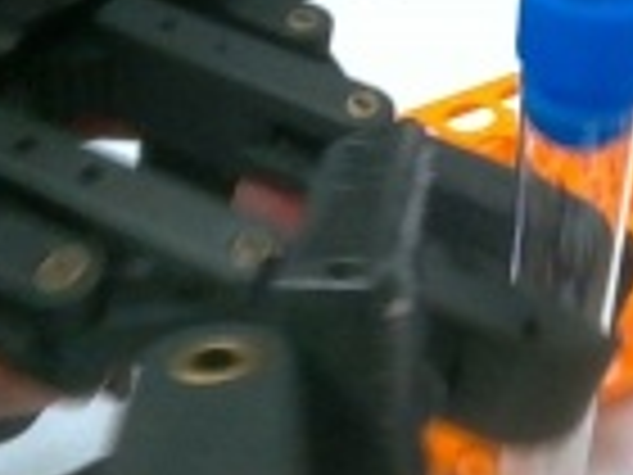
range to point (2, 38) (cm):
15.1
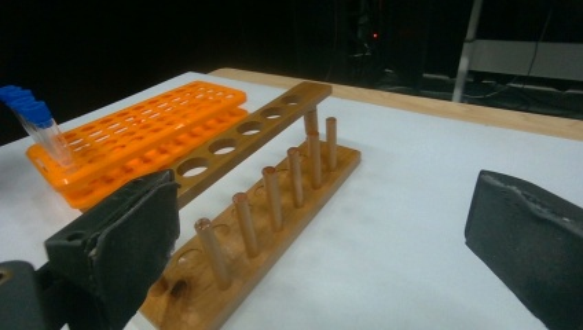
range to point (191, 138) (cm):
37.5
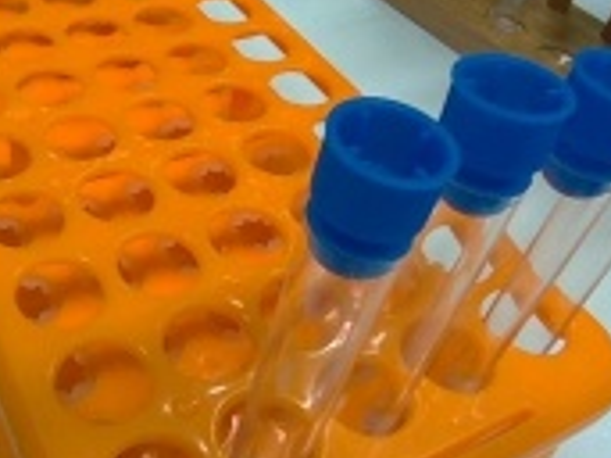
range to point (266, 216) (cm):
18.5
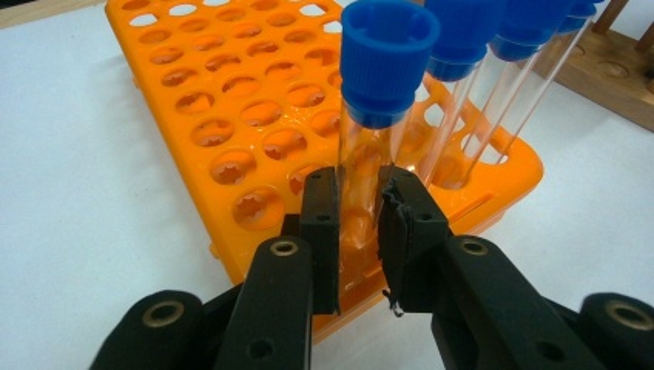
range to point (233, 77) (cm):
16.4
